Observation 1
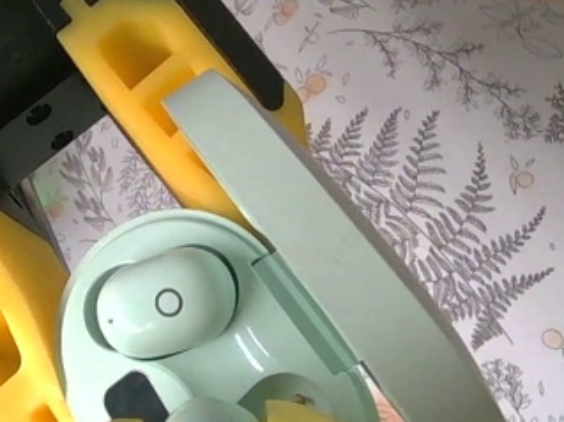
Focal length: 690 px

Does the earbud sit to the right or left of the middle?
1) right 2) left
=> 2)
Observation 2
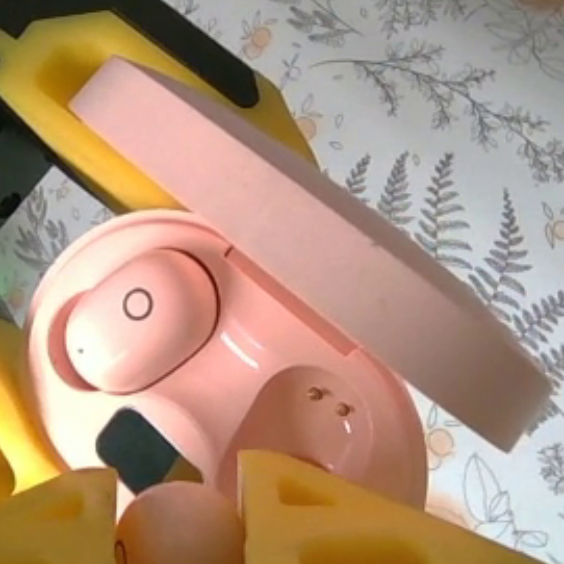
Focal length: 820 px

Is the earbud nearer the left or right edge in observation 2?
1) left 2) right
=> 1)
